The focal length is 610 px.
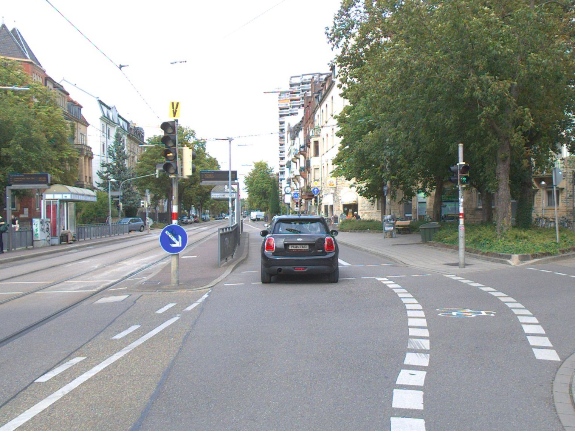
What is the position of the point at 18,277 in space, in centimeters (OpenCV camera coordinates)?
(-714, 158, 1648)

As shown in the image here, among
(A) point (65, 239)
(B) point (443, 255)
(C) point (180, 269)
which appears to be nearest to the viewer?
(C) point (180, 269)

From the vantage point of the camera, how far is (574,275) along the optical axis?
13666mm

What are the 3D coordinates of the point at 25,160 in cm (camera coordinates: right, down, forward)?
(-1956, -390, 4624)

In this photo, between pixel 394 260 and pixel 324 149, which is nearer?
pixel 394 260

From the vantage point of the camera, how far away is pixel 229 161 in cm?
2247

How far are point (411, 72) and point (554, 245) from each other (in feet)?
23.4

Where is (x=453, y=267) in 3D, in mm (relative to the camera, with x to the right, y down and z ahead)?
(4500, 1348, 16445)

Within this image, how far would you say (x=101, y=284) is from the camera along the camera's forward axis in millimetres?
14112

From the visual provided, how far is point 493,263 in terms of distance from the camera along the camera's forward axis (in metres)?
17.2

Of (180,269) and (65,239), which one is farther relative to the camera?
(65,239)

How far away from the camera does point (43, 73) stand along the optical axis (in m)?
67.9

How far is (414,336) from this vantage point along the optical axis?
7.53 meters

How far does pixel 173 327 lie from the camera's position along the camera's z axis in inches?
325

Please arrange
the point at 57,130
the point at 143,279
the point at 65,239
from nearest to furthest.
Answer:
the point at 143,279, the point at 65,239, the point at 57,130

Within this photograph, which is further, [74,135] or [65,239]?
[74,135]

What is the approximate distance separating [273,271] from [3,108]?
149 feet

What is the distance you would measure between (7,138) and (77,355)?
4633 centimetres

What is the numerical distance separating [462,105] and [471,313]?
42.2ft

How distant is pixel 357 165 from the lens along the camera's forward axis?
4272 cm

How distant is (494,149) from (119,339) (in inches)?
744

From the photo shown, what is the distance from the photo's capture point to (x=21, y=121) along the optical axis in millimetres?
46169

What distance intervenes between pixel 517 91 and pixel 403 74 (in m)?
3.94
